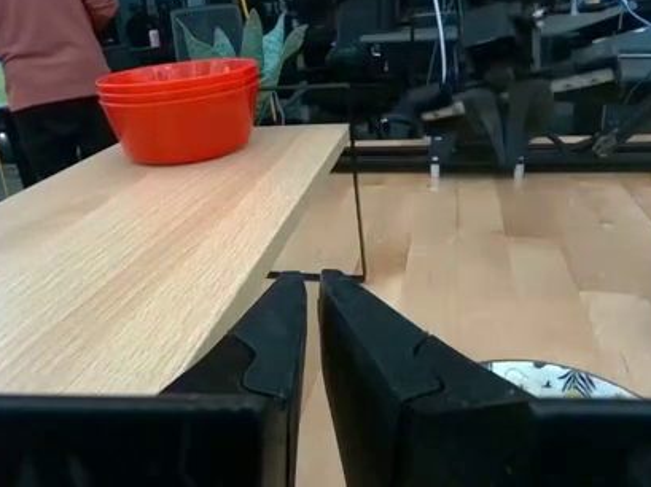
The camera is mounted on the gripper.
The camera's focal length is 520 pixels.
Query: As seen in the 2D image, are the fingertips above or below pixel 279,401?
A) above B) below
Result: A
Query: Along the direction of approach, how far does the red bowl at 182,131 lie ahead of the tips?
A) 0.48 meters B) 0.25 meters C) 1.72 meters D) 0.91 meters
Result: B
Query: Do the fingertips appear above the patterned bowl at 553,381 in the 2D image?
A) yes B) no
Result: A
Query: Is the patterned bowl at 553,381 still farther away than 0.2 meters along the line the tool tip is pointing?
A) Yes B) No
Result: B
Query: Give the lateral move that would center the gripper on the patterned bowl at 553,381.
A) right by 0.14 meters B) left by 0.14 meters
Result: A
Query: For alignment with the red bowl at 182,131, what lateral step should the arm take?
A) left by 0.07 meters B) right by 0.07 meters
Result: A
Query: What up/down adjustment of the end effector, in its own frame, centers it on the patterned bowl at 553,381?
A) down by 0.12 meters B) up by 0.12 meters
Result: A
